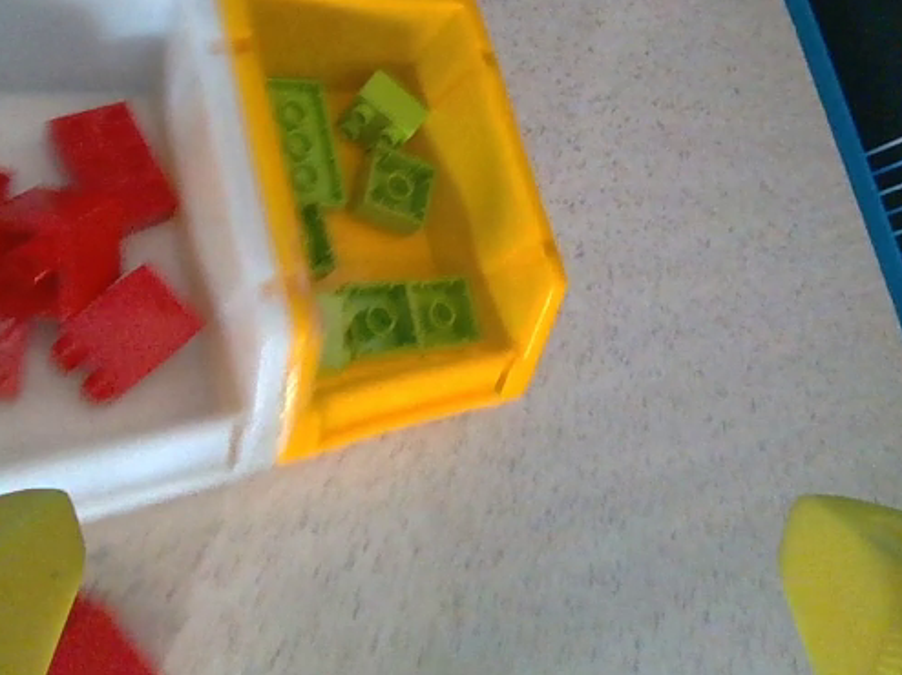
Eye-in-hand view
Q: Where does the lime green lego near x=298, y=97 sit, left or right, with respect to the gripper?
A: Left.
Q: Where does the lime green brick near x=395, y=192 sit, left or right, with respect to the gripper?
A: Left.
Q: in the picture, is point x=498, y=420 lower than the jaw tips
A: No.
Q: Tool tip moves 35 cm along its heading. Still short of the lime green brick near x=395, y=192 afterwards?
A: No.
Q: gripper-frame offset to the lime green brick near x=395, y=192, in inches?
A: Go 1 in left, 2 in down and 10 in forward.
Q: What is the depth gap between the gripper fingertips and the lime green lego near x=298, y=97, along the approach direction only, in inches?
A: Something like 11 in.
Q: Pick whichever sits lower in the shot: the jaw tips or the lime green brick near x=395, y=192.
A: The jaw tips are lower in the shot.
